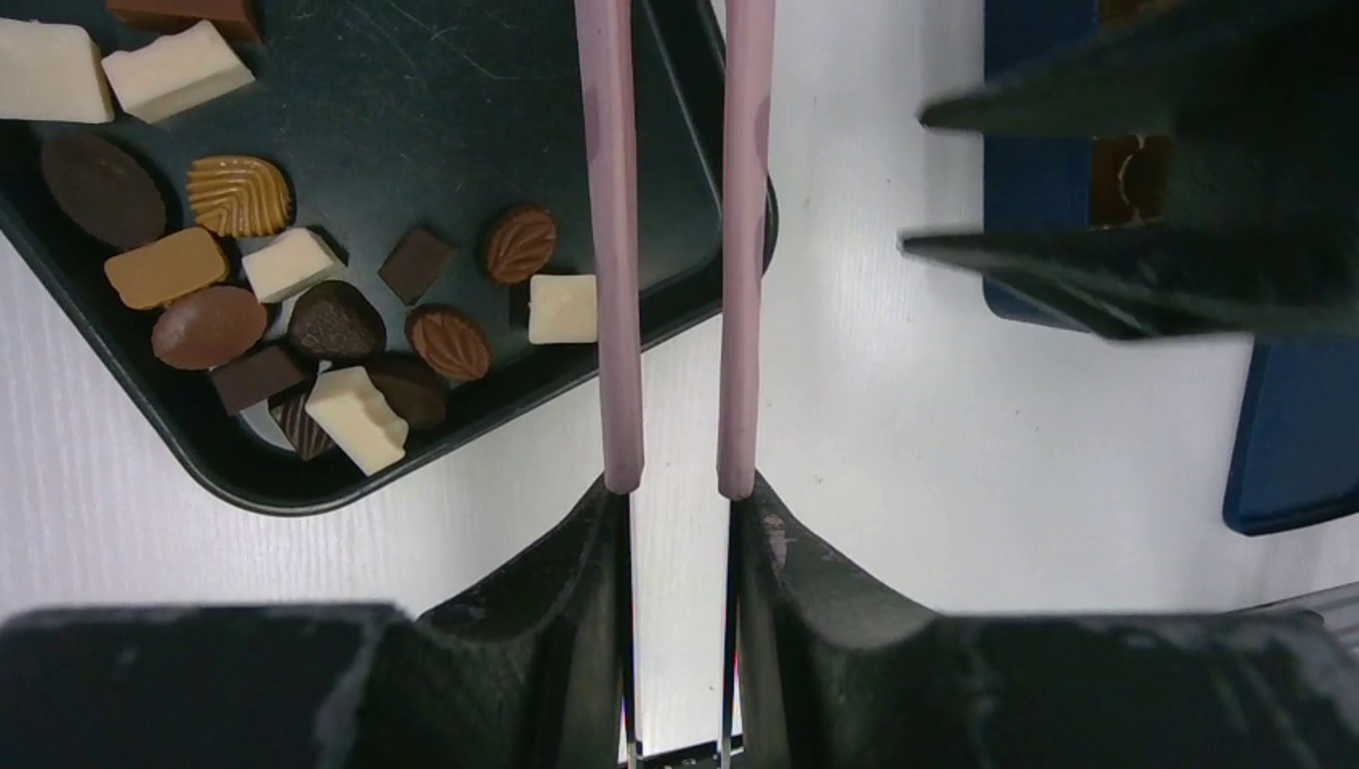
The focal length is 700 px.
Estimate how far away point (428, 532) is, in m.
0.290
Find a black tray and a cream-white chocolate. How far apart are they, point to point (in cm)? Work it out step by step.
Black tray: pixel (407, 108), depth ≈ 25.3 cm
Cream-white chocolate: pixel (351, 412), depth ≈ 23.6 cm
Offset in the image plane ≈ 11.2 cm
Depth offset = 25.3 - 23.6 = 1.7 cm
Straight-line distance = √(offset in the image plane² + depth offset²) = √(11.2² + 1.7²) = 11.3 cm
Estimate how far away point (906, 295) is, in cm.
35.4
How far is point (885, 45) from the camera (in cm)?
31.9
